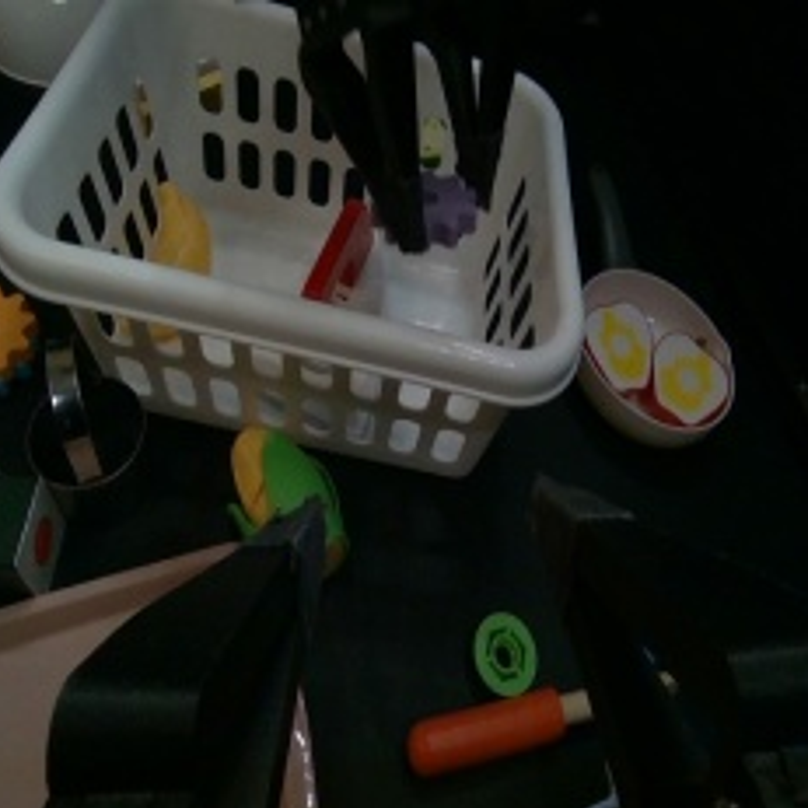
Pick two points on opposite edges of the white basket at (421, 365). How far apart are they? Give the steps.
Actual size ≈ 30.2 cm
Edges: (1, 161), (578, 290)
Apparent size = sqrt((578 - 1)^2 + (290 - 161)^2) = 591 px
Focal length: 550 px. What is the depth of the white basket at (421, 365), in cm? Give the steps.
Depth = focal length * actual size / apparent size = 550 * 30.2 / 591 = 28.1 cm
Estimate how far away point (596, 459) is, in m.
0.406
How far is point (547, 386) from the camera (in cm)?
28.1
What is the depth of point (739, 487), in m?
0.417
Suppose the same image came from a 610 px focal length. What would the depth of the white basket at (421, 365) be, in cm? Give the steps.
Depth = focal length * actual size / apparent size = 610 * 30.2 / 591 = 31.2 cm
